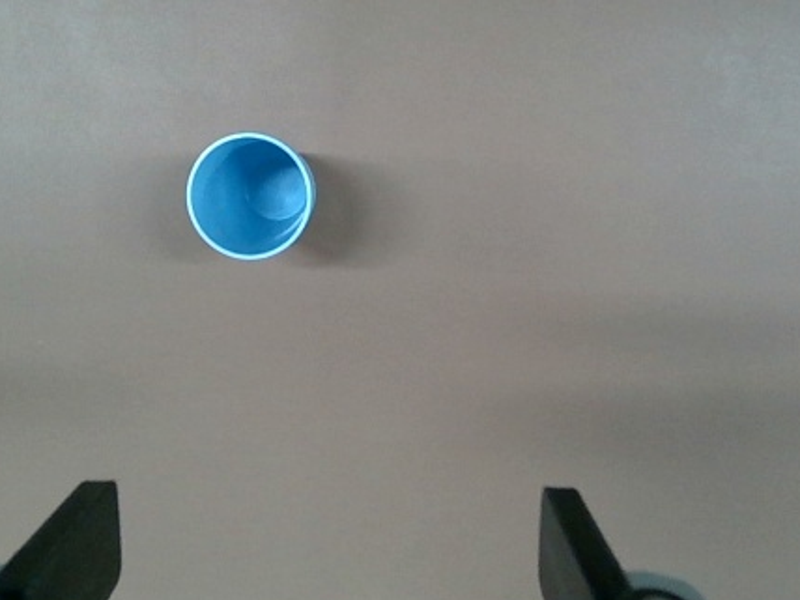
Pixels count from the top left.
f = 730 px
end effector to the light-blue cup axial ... 16 in
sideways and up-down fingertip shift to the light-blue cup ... left by 3 in and up by 2 in
